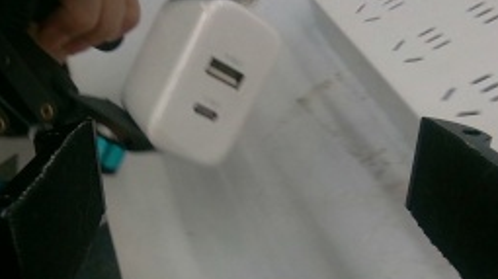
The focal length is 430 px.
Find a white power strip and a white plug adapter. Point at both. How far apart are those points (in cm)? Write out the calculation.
White power strip: at (477, 45), depth ≈ 19.0 cm
White plug adapter: at (206, 57), depth ≈ 12.5 cm
Offset across the image ≈ 12.2 cm
Depth offset = 19.0 - 12.5 = 6.5 cm
Straight-line distance = √(offset across the image² + depth offset²) = √(12.2² + 6.5²) = 13.8 cm
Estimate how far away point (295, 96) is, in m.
0.263
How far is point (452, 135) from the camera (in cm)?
9.5
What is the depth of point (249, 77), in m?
0.129
